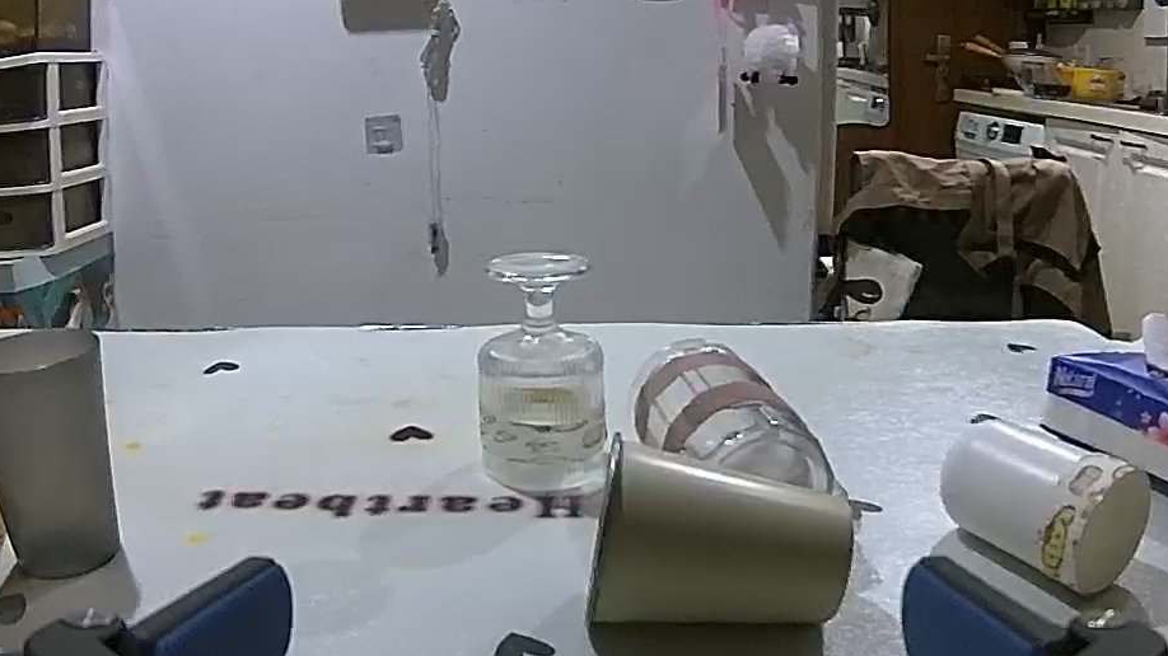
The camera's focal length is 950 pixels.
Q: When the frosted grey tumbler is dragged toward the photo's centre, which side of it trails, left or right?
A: left
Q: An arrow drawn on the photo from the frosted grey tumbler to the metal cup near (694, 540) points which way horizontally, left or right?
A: right
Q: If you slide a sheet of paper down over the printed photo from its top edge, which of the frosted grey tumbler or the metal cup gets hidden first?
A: the frosted grey tumbler
